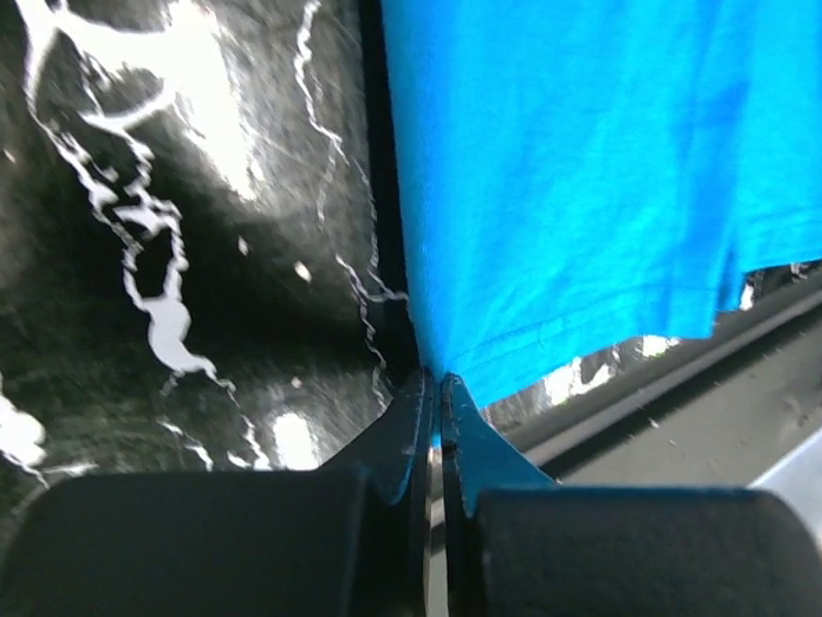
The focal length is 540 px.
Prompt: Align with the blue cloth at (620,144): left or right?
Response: Right

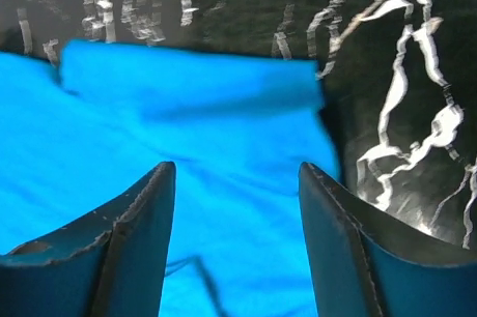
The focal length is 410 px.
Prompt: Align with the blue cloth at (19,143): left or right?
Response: Left

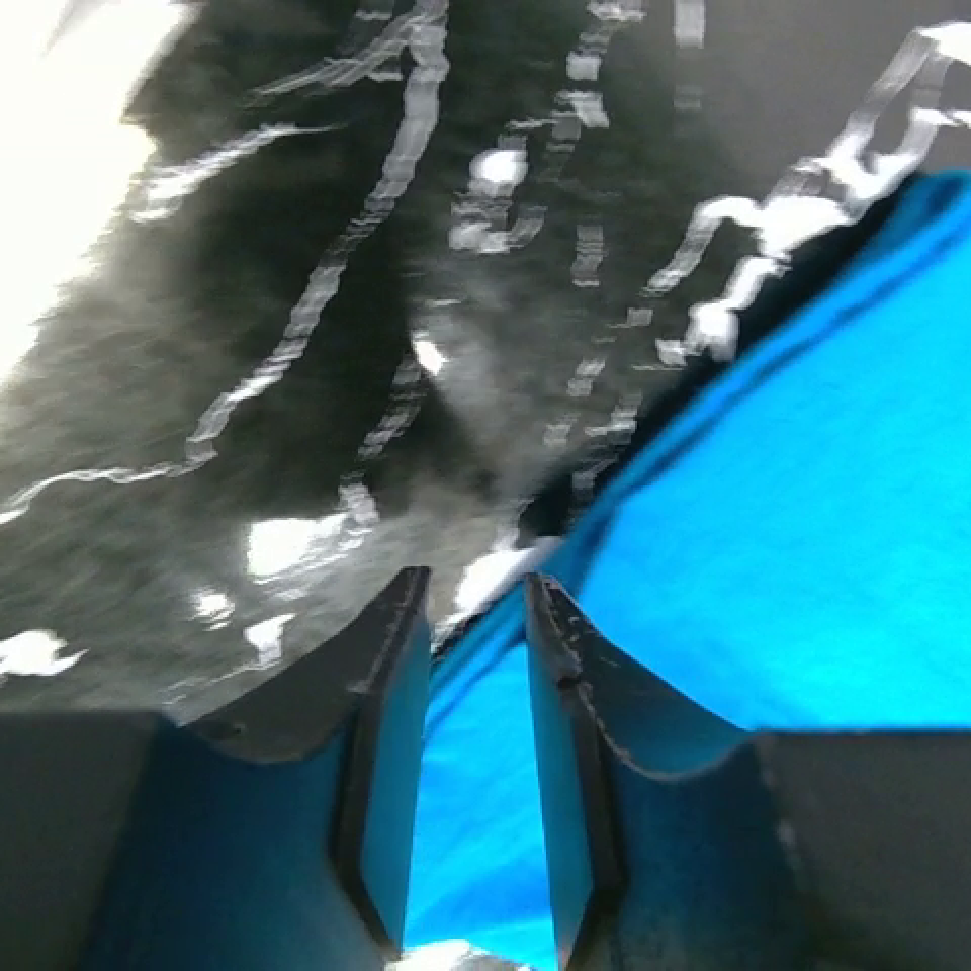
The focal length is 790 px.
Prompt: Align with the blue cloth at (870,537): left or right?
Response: Right

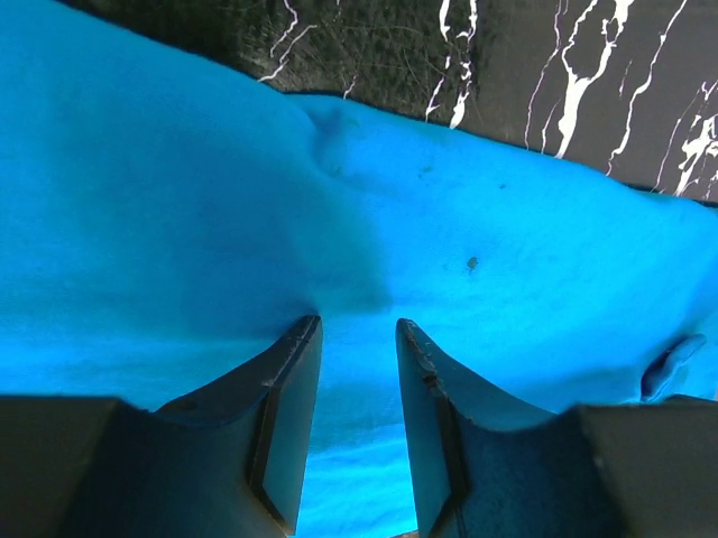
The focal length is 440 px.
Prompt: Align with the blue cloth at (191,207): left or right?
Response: Left

